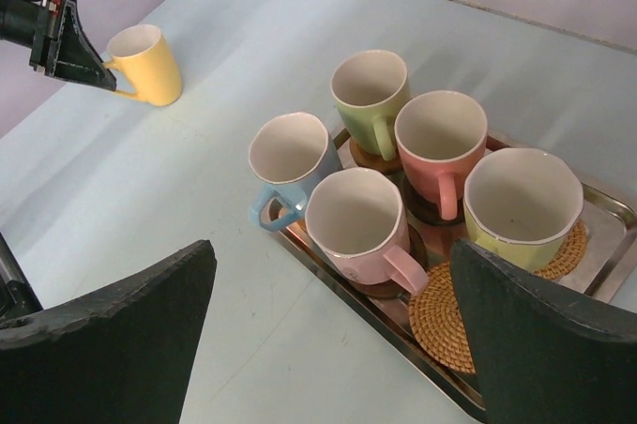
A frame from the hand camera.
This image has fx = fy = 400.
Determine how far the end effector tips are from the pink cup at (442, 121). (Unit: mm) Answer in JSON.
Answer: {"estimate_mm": 284}
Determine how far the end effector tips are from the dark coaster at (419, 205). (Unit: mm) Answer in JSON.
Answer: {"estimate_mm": 312}
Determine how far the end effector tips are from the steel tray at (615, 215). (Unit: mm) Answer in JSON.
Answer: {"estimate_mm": 369}
